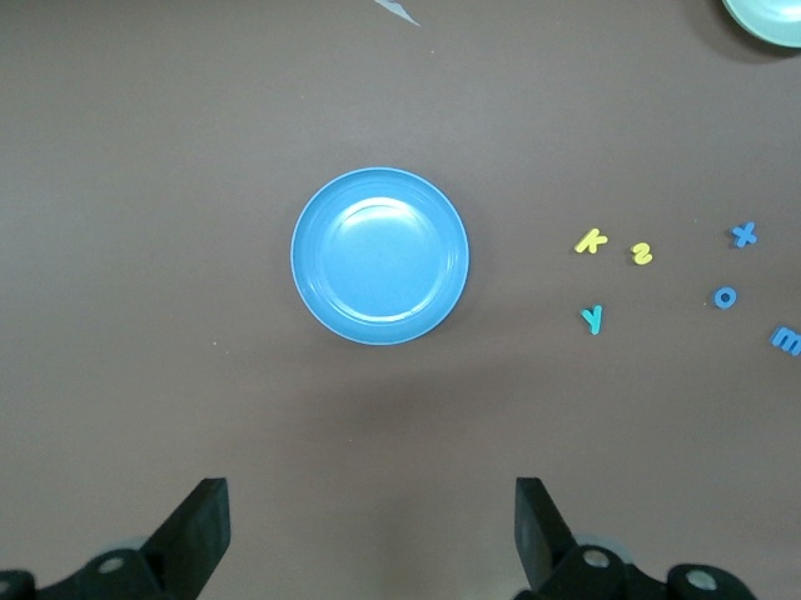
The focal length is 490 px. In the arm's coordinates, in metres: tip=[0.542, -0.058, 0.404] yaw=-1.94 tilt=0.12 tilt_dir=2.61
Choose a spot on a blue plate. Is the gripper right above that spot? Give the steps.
Blue plate: at (379, 240)
Where the gripper would land: (402, 287)
Offset right in the image ≈ -0.024 m
Offset up in the image ≈ 0.054 m
Image right, in the arm's axes = (cos(yaw), sin(yaw)) = (cos(-1.94), sin(-1.94)) = (-0.361, -0.933)
Image up, in the arm's axes = (-sin(yaw), cos(yaw)) = (0.933, -0.361)
Move = offset right × image right + offset up × image up = -0.024 × (-0.361, -0.933) + 0.054 × (0.933, -0.361) = (0.059, 0.003) m
Goal = tip + move = (0.542, -0.058) + (0.059, 0.003) = (0.601, -0.055) m
Length of the move = √(0.059² + 0.003²) = 0.059 m
Lined up (within 0.02 m)? 0.059 ≥ 0.02, so no
